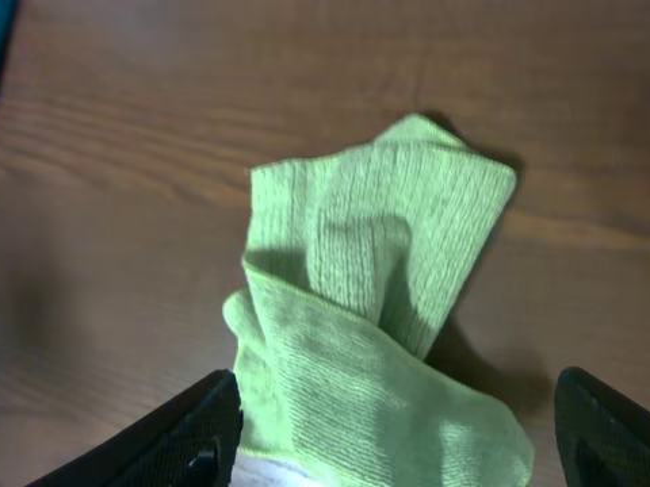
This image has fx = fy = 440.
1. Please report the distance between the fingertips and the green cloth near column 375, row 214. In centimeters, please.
about 18.0 centimeters
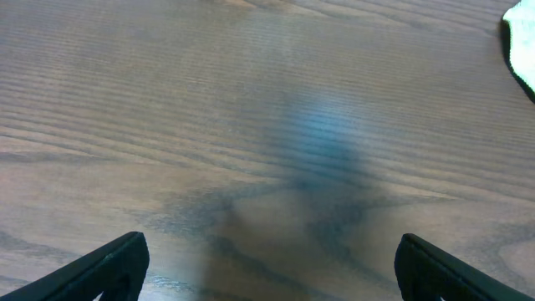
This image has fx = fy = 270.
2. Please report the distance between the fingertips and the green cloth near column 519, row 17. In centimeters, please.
about 37.4 centimeters
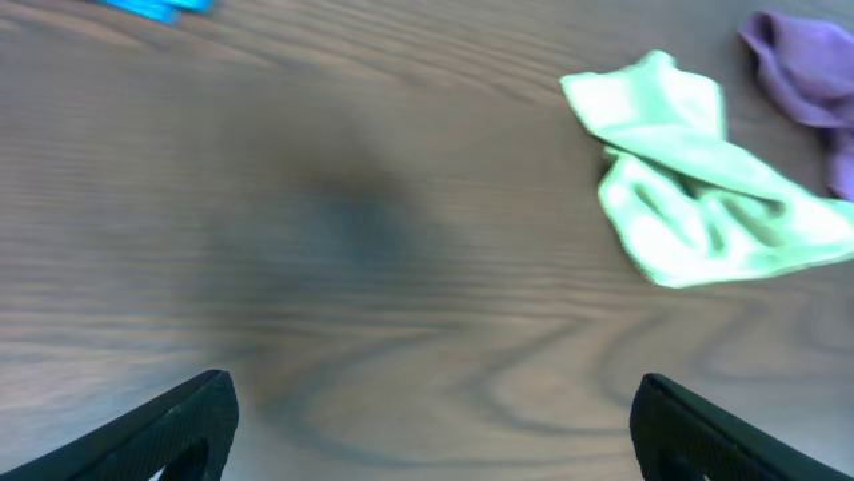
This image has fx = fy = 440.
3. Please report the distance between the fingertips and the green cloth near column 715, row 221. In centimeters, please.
about 34.9 centimeters
